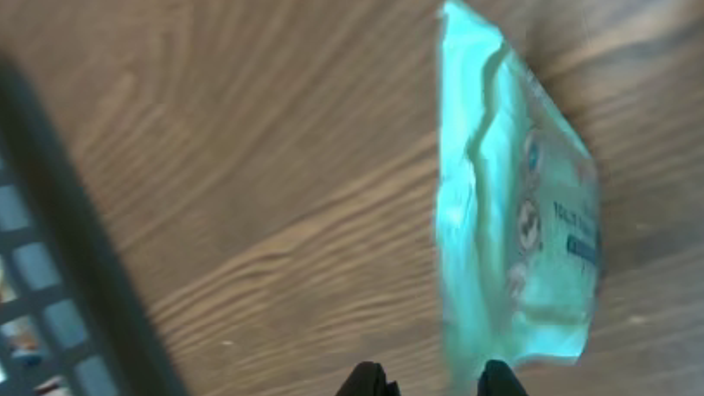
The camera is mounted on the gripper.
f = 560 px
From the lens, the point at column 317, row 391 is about 31.6 cm away.
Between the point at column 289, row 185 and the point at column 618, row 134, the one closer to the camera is the point at column 618, row 134.
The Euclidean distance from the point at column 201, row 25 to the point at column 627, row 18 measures 20.3 cm.
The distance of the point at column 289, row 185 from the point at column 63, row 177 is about 17.8 cm.
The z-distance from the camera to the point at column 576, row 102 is 19.9 cm.
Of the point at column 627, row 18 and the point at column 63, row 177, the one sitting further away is the point at column 63, row 177.
